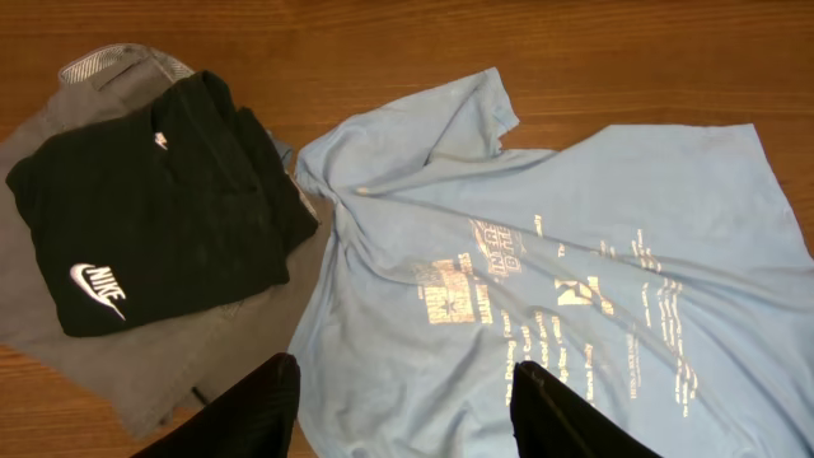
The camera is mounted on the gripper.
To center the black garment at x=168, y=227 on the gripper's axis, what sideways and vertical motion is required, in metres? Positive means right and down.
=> [-0.176, 0.059]
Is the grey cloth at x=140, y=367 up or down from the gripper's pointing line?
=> down
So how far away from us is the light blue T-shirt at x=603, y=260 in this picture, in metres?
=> 0.478
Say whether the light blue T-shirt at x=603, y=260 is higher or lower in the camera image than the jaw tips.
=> higher
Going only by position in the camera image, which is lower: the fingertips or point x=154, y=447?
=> point x=154, y=447
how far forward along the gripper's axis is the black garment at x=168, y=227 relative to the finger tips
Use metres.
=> 0.200
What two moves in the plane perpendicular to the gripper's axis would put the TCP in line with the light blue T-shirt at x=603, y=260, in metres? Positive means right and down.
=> [0.226, 0.170]
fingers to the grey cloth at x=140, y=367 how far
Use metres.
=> 0.310
